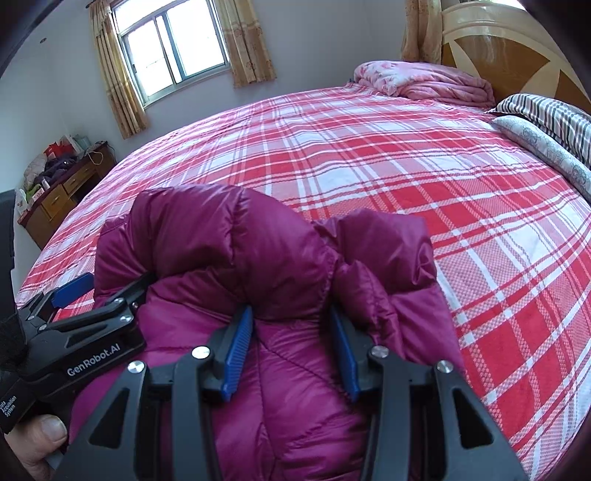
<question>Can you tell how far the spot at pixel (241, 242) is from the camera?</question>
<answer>around 10 cm</answer>
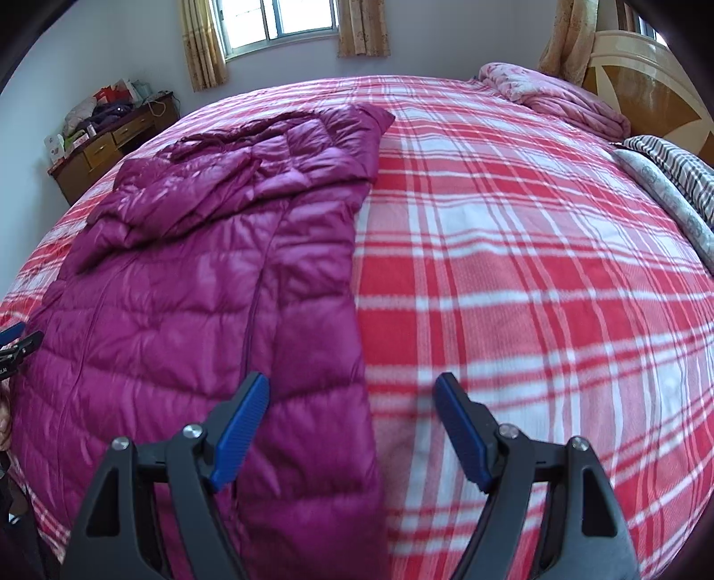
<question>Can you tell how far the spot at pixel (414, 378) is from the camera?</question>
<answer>around 11 cm</answer>
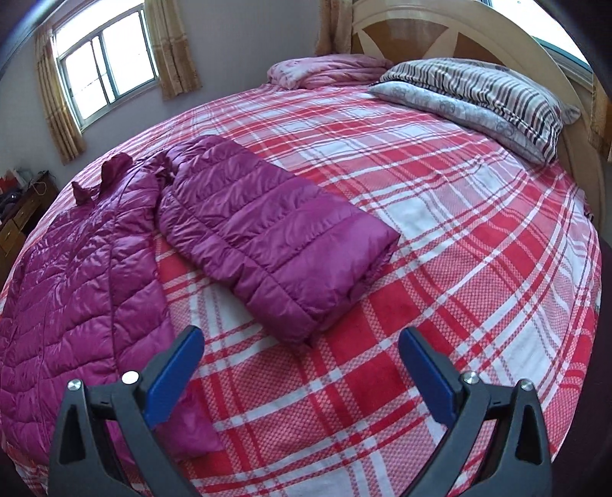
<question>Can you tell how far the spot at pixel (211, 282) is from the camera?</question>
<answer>around 17 cm</answer>
